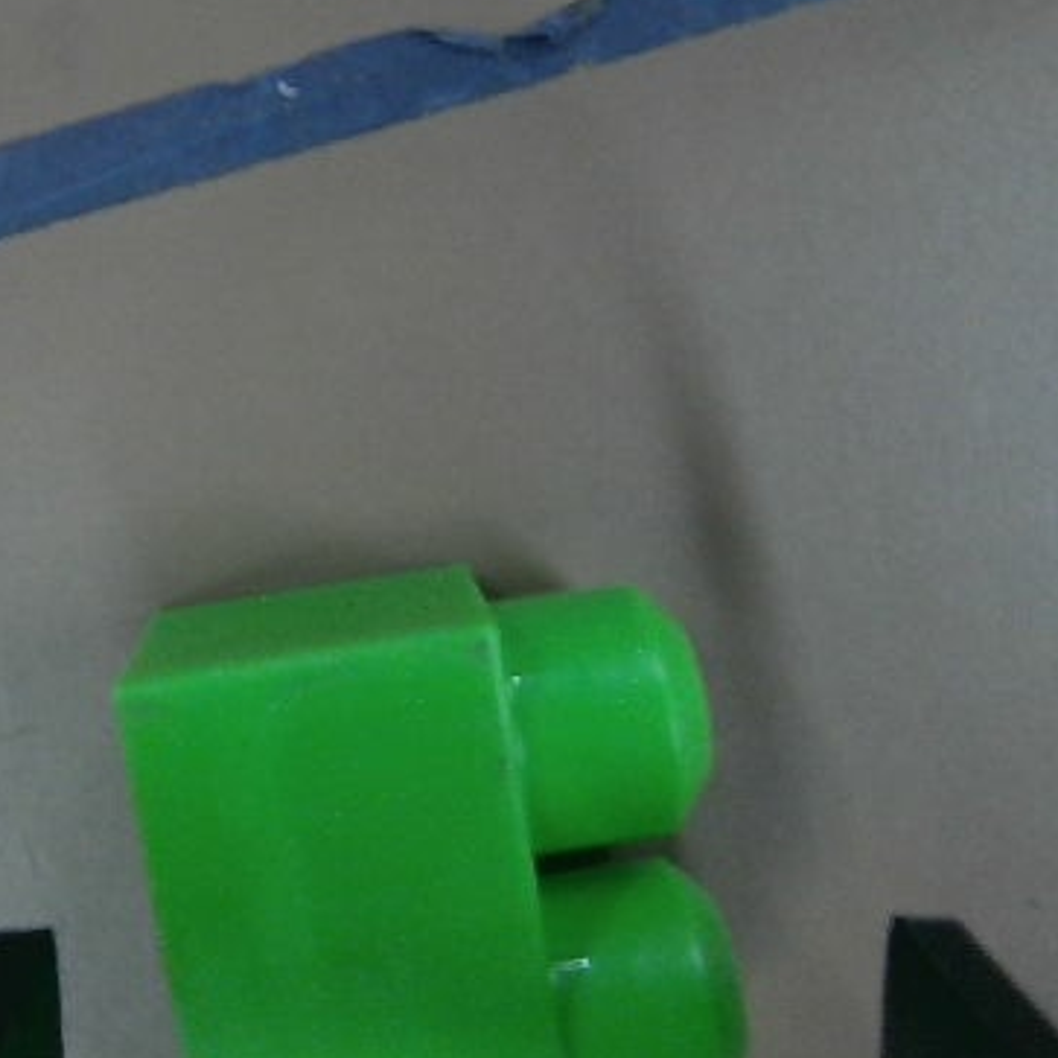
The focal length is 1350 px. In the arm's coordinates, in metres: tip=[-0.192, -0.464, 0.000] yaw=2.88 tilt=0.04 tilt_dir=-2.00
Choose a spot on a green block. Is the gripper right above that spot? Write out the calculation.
Green block: pixel (362, 756)
Where the gripper would land: (467, 963)
Offset right in the image ≈ -0.012 m
Offset up in the image ≈ 0.034 m
Image right, in the arm's axes = (cos(yaw), sin(yaw)) = (cos(2.88), sin(2.88)) = (-0.966, 0.259)
Image up, in the arm's axes = (-sin(yaw), cos(yaw)) = (-0.259, -0.966)
Move = offset right × image right + offset up × image up = -0.012 × (-0.966, 0.259) + 0.034 × (-0.259, -0.966) = (0.003, -0.036) m
New position = tip + move = (-0.192, -0.464) + (0.003, -0.036) = (-0.189, -0.500) m
Length of the move = √(0.003² + (-0.036)²) = 0.036 m
Lined up (within 0.02 m)? 0.036 ≥ 0.02, so no
